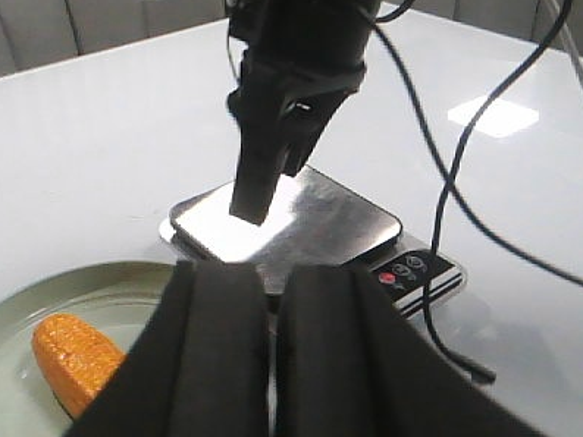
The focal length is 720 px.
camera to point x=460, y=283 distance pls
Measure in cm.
Close to 51.1 centimetres.
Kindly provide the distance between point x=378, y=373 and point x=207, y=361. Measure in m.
Approximately 0.020 metres.
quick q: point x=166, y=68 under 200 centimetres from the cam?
Yes.
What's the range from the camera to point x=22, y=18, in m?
The depth is 1.149 metres.
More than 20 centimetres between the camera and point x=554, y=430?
Yes.
